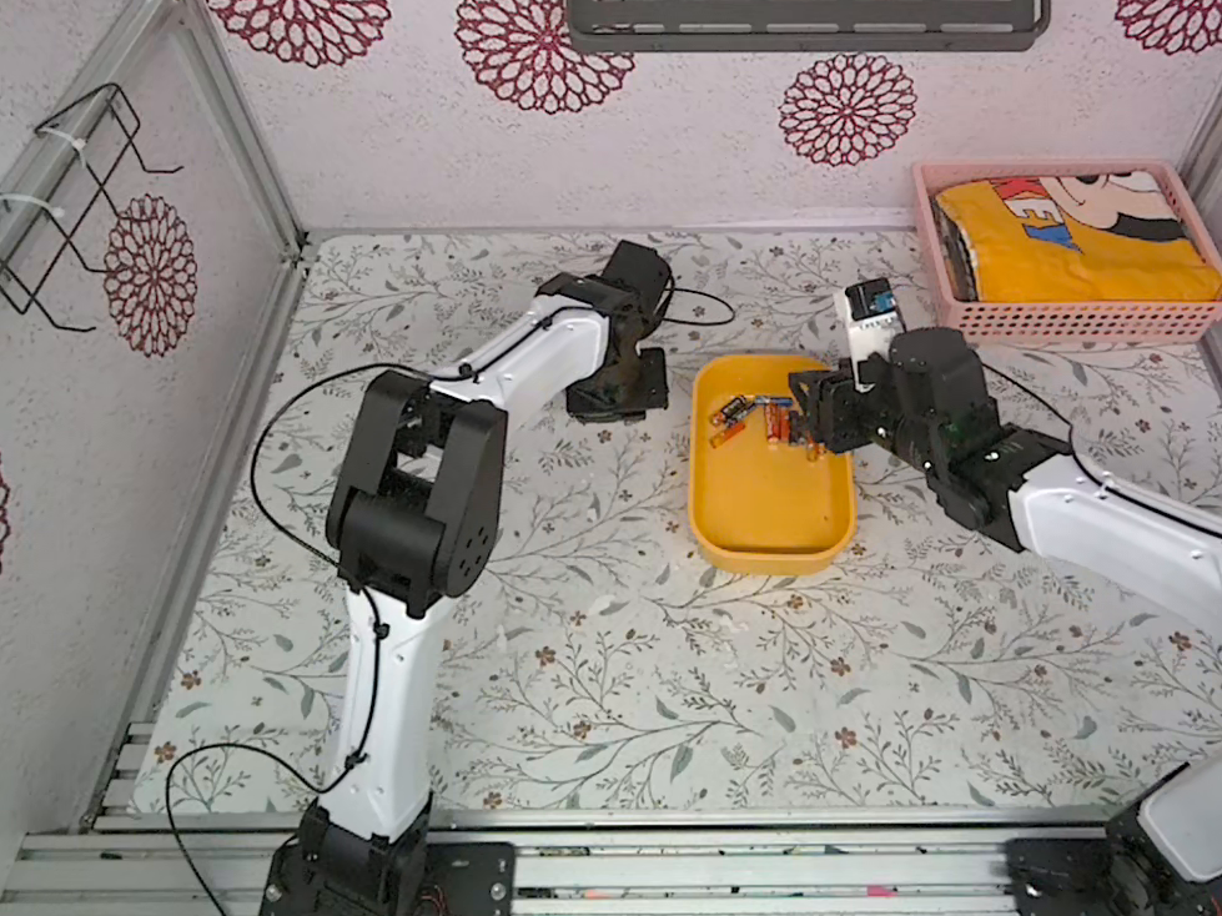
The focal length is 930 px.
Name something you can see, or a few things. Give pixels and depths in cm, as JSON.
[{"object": "pink perforated plastic basket", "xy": [1017, 251], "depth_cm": 109.1}, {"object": "yellow cartoon towel", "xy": [1124, 236], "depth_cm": 114.2}]
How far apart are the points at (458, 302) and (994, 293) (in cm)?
65.1
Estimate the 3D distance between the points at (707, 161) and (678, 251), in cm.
12.3
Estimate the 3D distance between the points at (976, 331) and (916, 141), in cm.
26.4
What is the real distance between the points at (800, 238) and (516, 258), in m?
0.380
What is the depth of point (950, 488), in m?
0.672
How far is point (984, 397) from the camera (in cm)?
69.2
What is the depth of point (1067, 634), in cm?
89.8
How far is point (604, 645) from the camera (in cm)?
89.2
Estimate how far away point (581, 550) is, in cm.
95.4
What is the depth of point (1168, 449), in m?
1.033
